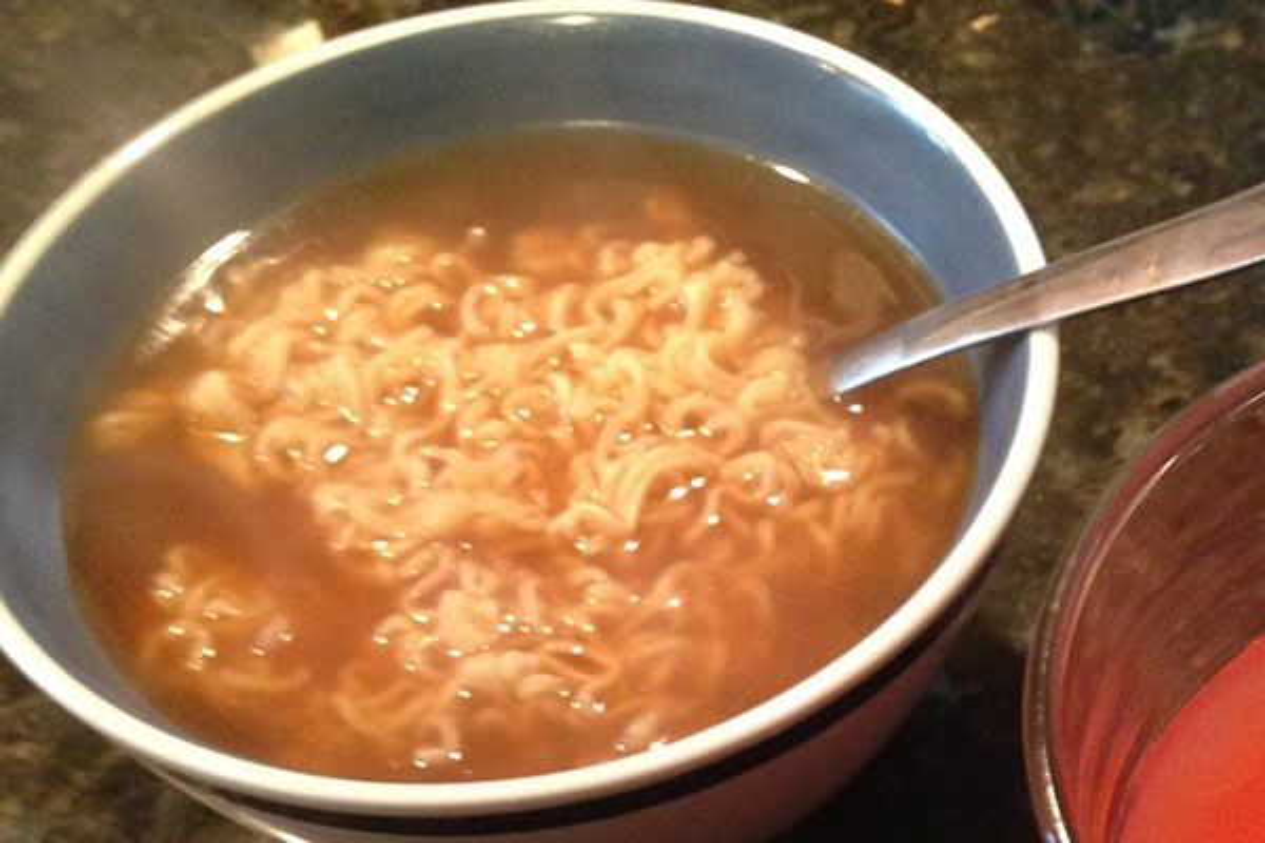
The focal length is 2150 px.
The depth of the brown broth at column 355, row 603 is 29.7 centimeters.
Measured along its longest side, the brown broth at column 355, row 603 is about 13.0 centimeters.
